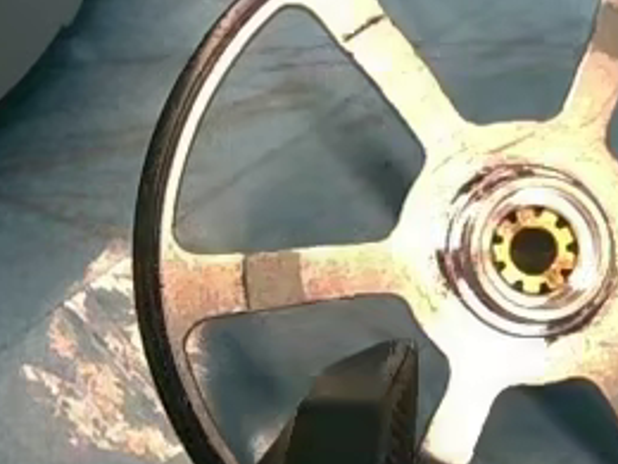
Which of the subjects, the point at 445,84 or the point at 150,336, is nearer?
the point at 150,336

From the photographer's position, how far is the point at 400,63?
104 millimetres

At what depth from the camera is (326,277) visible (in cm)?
10.1

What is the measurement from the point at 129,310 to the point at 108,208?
0.051 feet

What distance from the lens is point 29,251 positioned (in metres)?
0.135

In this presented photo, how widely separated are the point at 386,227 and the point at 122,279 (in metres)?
0.037

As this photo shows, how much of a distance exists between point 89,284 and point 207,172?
2.3cm

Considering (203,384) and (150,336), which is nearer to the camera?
(150,336)

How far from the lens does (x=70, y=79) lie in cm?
14.4

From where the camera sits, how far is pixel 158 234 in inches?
4.12

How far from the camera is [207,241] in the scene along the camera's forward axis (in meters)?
0.135

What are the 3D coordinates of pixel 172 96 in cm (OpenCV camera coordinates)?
(-1.4, -1.5, 10.6)

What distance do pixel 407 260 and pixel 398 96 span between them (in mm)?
18

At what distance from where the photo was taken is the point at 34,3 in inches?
5.03

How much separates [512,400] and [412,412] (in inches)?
1.44

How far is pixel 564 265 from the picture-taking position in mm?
99

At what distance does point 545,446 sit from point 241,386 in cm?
4.1

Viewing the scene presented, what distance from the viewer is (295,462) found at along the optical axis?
7.4 centimetres

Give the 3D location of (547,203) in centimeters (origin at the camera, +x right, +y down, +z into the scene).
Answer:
(2.6, -0.3, 10.1)

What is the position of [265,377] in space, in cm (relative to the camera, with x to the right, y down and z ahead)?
(-0.5, 1.9, 12.7)

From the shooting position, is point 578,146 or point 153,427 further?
point 153,427
